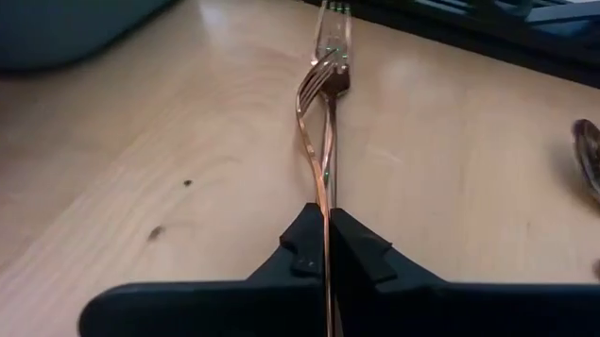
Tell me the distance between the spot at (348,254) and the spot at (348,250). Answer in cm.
0.1
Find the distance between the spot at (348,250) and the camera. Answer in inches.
2.9
